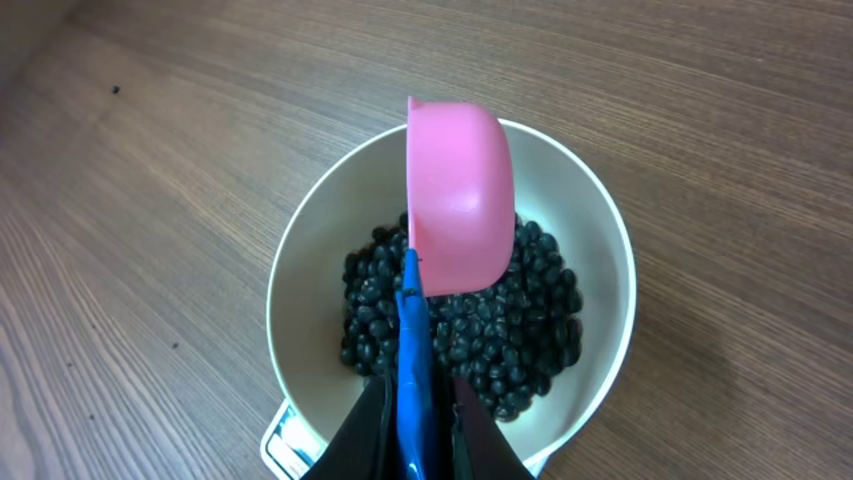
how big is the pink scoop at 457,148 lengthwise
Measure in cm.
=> About 6.6 cm.
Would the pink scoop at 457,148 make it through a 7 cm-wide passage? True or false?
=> True.
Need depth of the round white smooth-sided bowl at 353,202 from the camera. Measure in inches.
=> Estimated at 9.7 in.
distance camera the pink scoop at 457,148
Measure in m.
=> 0.141 m or so.
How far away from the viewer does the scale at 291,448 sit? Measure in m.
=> The scale at 291,448 sits about 0.274 m away.
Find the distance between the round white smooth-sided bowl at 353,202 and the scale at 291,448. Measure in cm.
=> They're about 16.3 cm apart.
